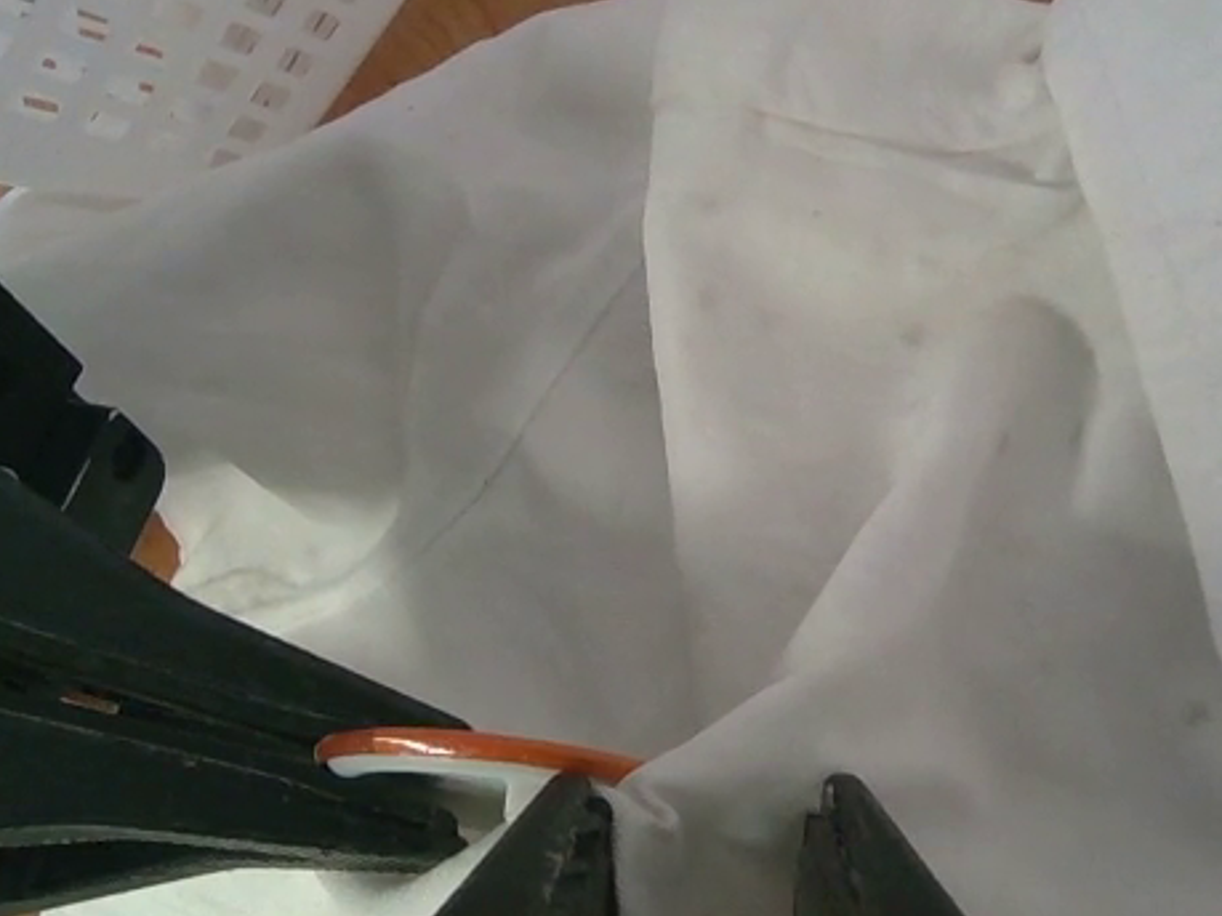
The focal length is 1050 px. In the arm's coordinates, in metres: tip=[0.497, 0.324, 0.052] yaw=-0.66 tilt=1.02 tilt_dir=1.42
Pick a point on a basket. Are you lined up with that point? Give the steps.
Basket: pixel (89, 9)
Spot straight below the gripper: (710, 813)
Offset right in the picture ≈ -0.128 m
Offset up in the picture ≈ 0.149 m
Picture right, in the arm's axes = (cos(yaw), sin(yaw)) = (cos(-0.66), sin(-0.66)) = (0.790, -0.613)
Picture up, in the arm's axes = (-sin(yaw), cos(yaw)) = (0.613, 0.790)
Move = offset right * picture right + offset up * picture up = -0.128 * (0.790, -0.613) + 0.149 * (0.613, 0.790) = (-0.010, 0.196) m
Goal = tip + move = (0.497, 0.324) + (-0.010, 0.196) = (0.487, 0.520) m
Length of the move = sqrt((-0.010)^2 + 0.196^2) = 0.196 m
Lined up (within 0.02 m)? 0.196 >= 0.02, so no
